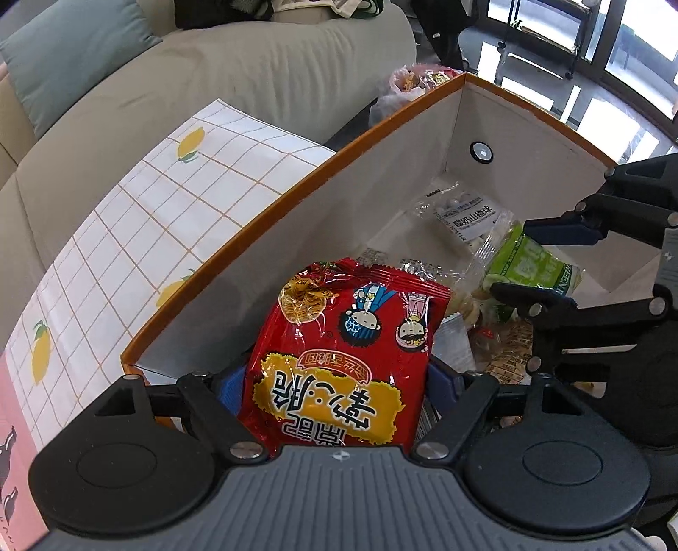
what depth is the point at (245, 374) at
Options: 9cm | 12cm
12cm
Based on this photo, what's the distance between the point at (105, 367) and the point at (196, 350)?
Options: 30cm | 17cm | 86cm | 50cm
17cm
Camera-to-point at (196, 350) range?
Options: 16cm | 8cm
16cm
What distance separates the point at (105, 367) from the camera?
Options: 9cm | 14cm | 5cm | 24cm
24cm
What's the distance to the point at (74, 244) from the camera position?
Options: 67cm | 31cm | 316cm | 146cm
31cm
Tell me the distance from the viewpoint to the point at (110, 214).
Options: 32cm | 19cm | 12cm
32cm
